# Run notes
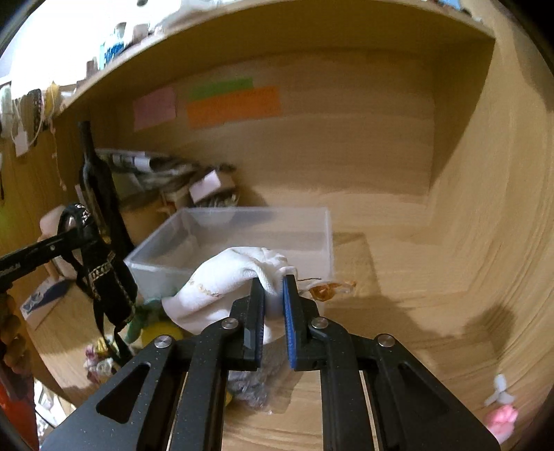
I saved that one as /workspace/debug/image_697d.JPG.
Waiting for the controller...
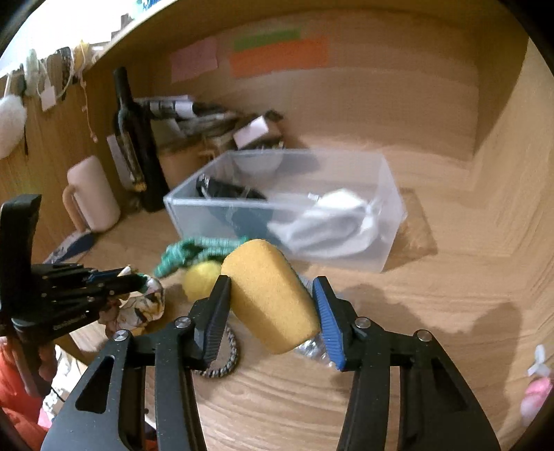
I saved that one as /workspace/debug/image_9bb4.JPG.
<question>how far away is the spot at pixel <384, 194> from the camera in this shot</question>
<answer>22.4 cm.</answer>
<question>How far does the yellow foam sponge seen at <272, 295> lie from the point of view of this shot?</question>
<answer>10.3 cm.</answer>
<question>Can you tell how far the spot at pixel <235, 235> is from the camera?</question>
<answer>23.3 cm.</answer>
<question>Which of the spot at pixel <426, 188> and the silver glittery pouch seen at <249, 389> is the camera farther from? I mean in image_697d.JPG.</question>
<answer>The spot at pixel <426, 188>.</answer>
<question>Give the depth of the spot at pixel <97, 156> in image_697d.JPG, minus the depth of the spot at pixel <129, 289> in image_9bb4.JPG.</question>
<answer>11.2 cm.</answer>
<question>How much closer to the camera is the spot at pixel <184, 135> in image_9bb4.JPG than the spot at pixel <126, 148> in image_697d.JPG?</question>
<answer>10.3 cm.</answer>
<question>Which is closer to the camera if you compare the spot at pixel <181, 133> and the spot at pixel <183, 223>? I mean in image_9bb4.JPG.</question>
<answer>The spot at pixel <183, 223>.</answer>
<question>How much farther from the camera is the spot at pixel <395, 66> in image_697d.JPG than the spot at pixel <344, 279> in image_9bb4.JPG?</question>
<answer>6.6 cm.</answer>
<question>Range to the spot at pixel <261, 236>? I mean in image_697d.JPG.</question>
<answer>35.4 cm.</answer>
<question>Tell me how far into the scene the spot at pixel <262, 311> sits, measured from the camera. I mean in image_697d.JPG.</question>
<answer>8.7 cm.</answer>
